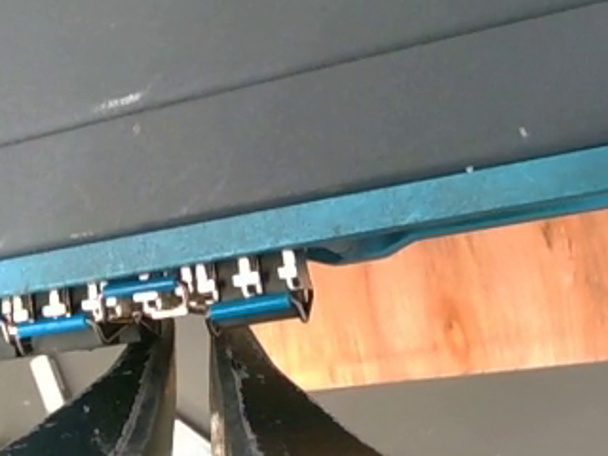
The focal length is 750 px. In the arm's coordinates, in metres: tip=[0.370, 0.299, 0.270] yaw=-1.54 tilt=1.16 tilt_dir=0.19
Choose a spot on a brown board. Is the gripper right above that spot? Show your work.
Brown board: at (605, 285)
Spot straight below the gripper: (192, 318)
Offset right in the image ~ 0.109 m
Offset up in the image ~ 0.037 m
Image right, in the arm's axes = (cos(yaw), sin(yaw)) = (cos(-1.54), sin(-1.54)) = (0.031, -1.000)
Image up, in the arm's axes = (-sin(yaw), cos(yaw)) = (1.000, 0.031)
Move = offset right * image right + offset up * image up = 0.109 * (0.031, -1.000) + 0.037 * (1.000, 0.031) = (0.040, -0.108) m
New position = tip + move = (0.370, 0.299) + (0.040, -0.108) = (0.410, 0.191) m
Length of the move = sqrt(0.040**2 + (-0.108)**2) = 0.115 m
Lined up (within 0.02 m)? 0.115 >= 0.02, so no
